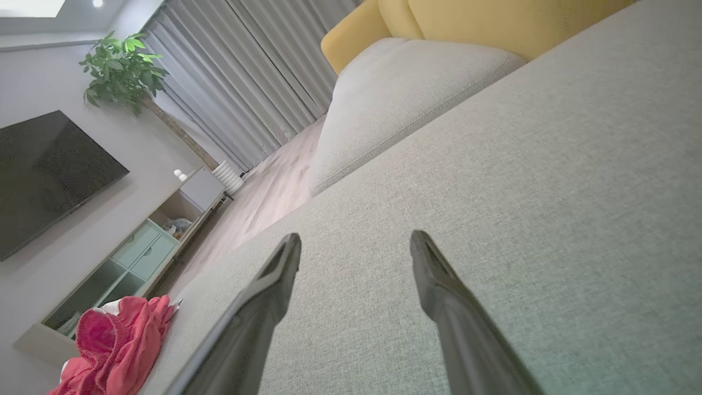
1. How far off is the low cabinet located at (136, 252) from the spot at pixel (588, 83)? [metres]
2.57 metres.
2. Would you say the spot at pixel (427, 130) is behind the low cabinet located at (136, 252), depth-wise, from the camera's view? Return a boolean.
False
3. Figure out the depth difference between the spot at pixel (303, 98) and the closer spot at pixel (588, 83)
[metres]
3.35 metres.
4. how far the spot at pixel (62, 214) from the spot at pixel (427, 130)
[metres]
2.71 metres.
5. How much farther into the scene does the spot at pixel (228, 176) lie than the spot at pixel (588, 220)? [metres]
3.22 metres.
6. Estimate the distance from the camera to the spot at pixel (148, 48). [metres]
3.26 metres.
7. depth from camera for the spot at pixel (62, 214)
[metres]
1.90 metres.
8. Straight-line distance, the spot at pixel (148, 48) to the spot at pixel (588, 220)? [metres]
4.61 metres.
